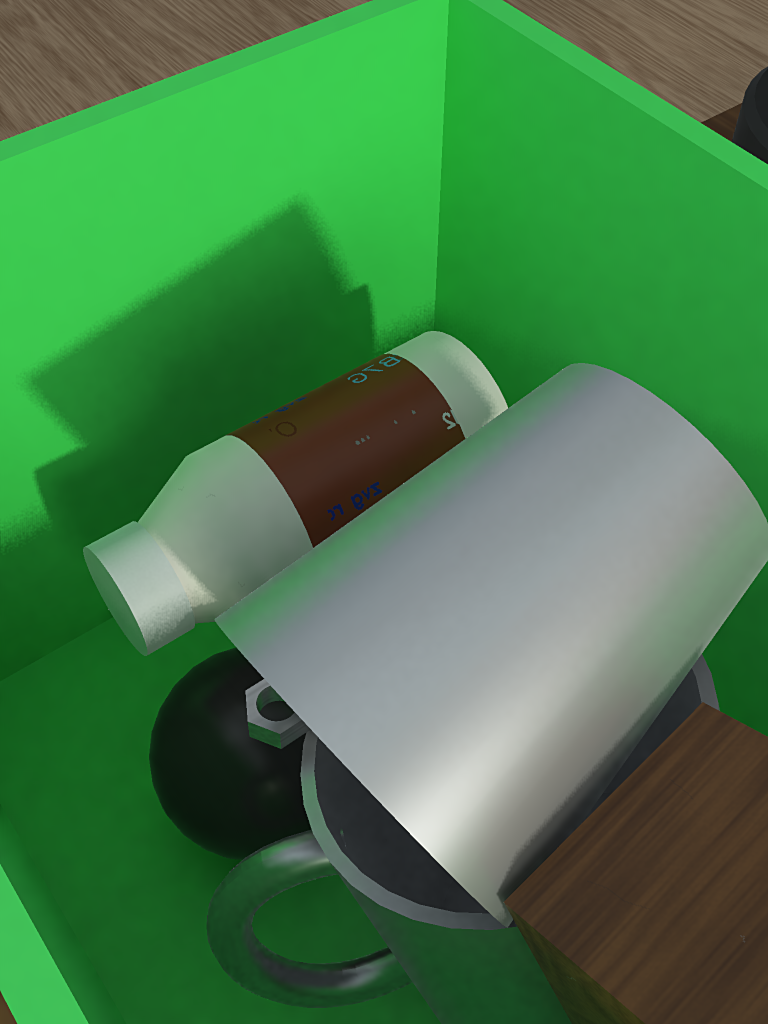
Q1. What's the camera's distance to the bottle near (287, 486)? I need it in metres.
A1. The z-distance from the camera to the bottle near (287, 486) is 0.268 meters.

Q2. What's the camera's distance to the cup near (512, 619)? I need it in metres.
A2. The z-distance from the camera to the cup near (512, 619) is 0.177 meters.

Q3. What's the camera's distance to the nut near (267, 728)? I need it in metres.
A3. The z-distance from the camera to the nut near (267, 728) is 0.235 meters.

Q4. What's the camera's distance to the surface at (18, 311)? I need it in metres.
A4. The z-distance from the camera to the surface at (18, 311) is 0.266 meters.

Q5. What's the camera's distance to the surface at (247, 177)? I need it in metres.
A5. The z-distance from the camera to the surface at (247, 177) is 0.283 meters.

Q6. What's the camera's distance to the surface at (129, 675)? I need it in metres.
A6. The z-distance from the camera to the surface at (129, 675) is 0.353 meters.

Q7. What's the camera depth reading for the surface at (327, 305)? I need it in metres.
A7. The surface at (327, 305) is at a depth of 0.333 meters.

